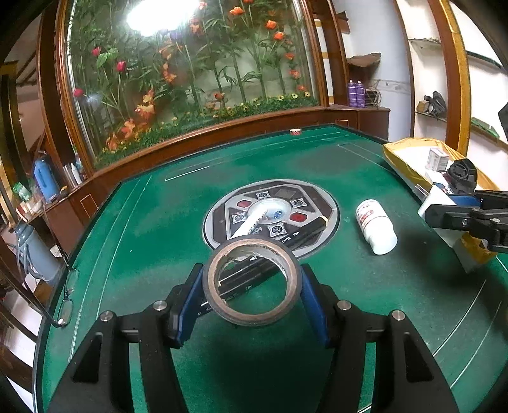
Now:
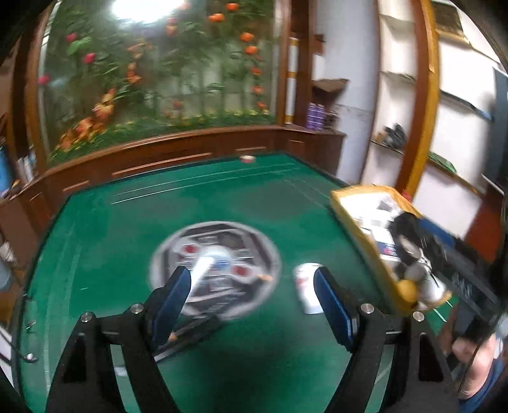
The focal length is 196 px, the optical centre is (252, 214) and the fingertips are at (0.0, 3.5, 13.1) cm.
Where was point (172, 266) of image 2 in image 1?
[226, 219]
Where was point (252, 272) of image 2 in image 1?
[309, 217]
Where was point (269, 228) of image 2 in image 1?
[324, 181]
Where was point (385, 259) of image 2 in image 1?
[445, 196]
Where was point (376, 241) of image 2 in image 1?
[432, 182]
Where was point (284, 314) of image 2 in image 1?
[346, 254]
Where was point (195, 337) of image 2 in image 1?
[245, 284]
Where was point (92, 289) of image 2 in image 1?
[142, 249]
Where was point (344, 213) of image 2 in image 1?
[398, 161]
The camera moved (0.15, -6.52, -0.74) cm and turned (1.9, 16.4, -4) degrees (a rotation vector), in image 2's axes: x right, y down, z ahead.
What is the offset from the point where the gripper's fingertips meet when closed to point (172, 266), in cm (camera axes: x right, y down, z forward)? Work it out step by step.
Same point in image 1: (226, 219)
Lens distortion: too large to triangulate
Estimated depth ≈ 26.2 cm
Right of the camera ≈ -11.6 cm
Down from the camera ≈ 7.6 cm
Offset = (right, down, depth) − fingertips = (-11.6, 7.6, 26.2) − (0.0, 3.5, 13.1) = (-11.6, 4.1, 13.1) cm
Between the fingers? no
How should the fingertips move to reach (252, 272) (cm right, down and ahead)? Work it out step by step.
Same point in image 1: (309, 217)
Lens distortion: small
With the camera's turn undone = (309, 217) rotated by (-1.9, -16.4, 4) degrees = (251, 225)
Parallax in y = 225 − 272 = -47 px
Pixels from centre = 225 − 214 = 11 px
Depth = (focal length × move down − pixels from centre × move ahead) ÷ parallax = (196 × (-6.52) − 11 × (-0.74)) ÷ (-47) = (-1277.92 − (-8.14)) ÷ (-47) = -1269.78 ÷ (-47) = 27.0 cm
Right of the camera ≈ 0.1 cm
Down from the camera ≈ 8.2 cm
Offset = (right, down, depth) − fingertips = (0.1, 8.2, 27.0) − (0.0, 3.5, 13.1) = (0.1, 4.7, 13.9) cm
Between the fingers? no
